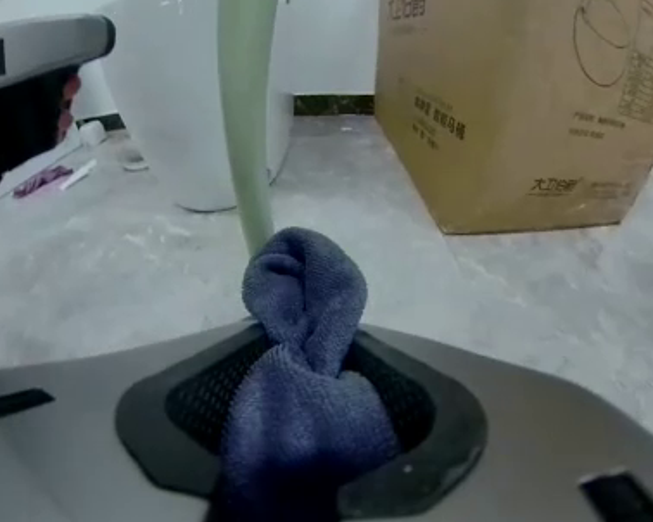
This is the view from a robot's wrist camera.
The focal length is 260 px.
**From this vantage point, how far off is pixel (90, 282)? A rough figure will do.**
39 cm

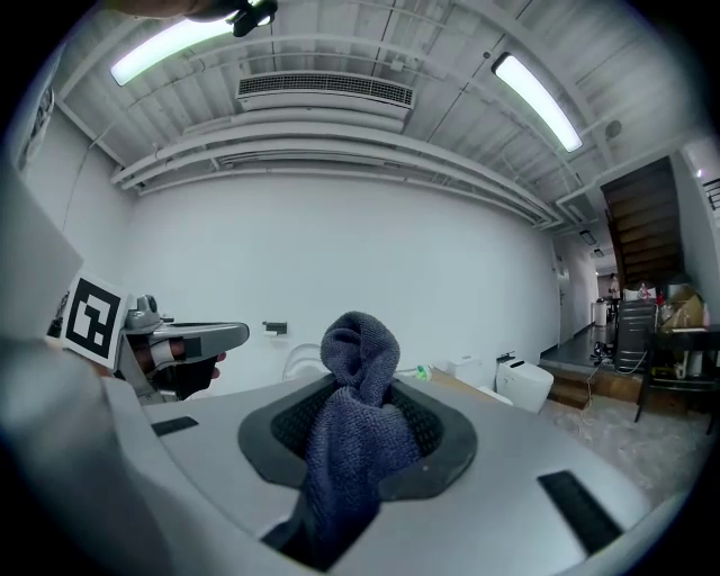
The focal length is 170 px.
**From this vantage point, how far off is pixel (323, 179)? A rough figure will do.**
143 cm

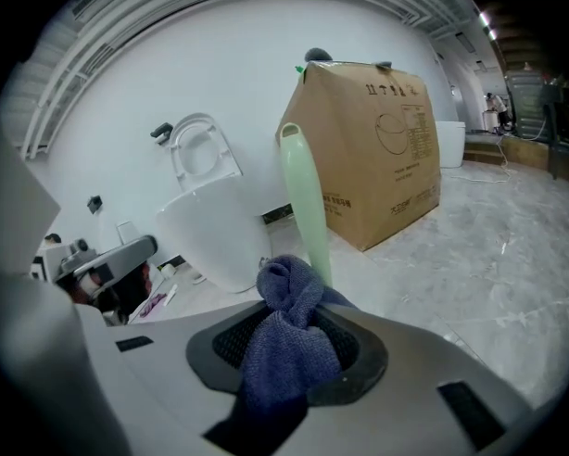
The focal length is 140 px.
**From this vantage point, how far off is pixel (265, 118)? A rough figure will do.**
93 cm

